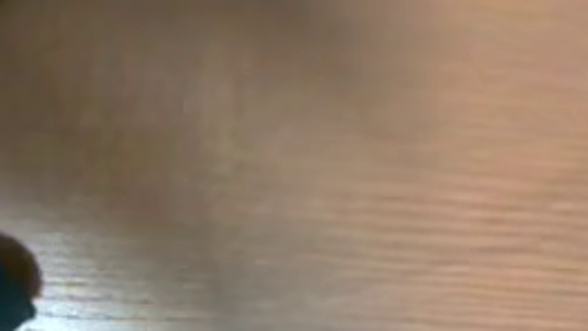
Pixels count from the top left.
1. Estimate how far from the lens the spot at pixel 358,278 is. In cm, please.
22.6
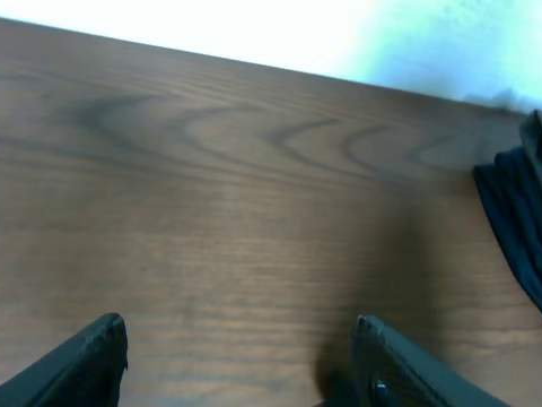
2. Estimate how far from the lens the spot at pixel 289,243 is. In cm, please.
37.3
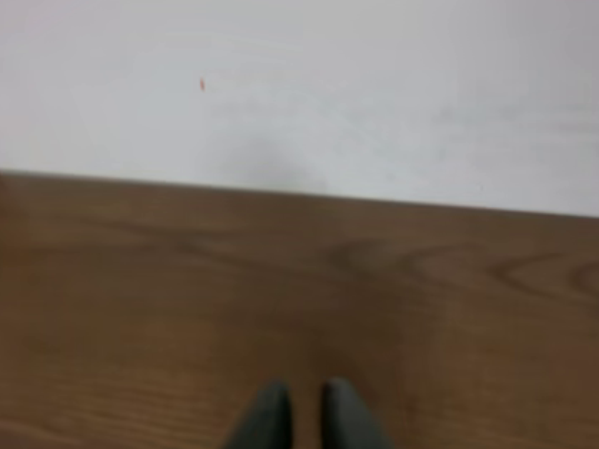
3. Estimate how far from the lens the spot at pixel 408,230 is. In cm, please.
61.1
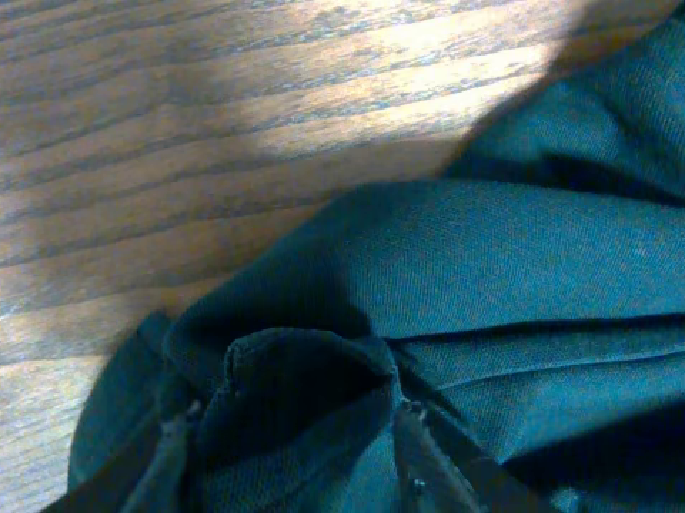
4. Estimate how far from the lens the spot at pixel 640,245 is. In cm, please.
13.5
